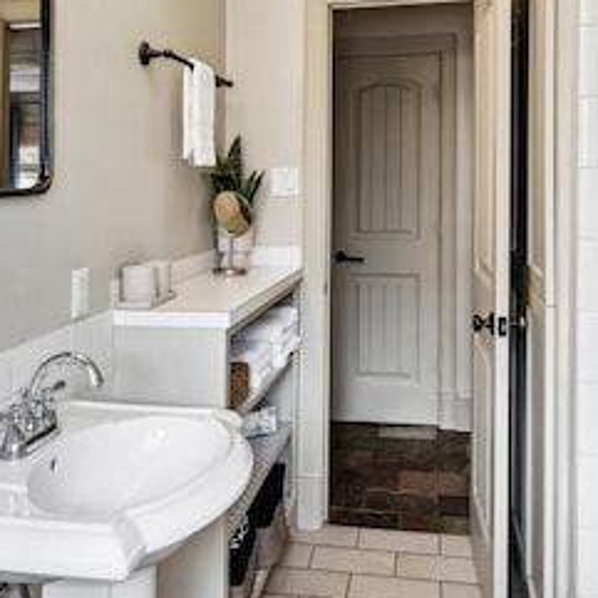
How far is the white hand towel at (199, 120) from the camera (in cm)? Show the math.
Opposite edges: (200, 61), (198, 167)
Actual size ≈ 35.0 cm
Size in the image = √((200 − 198)² + (167 − 61)²) = 106 px
Focal length ≈ 700 px
Depth = focal length × actual size ÷ size in the image = 700 × 35.0 ÷ 106 = 231.1 cm
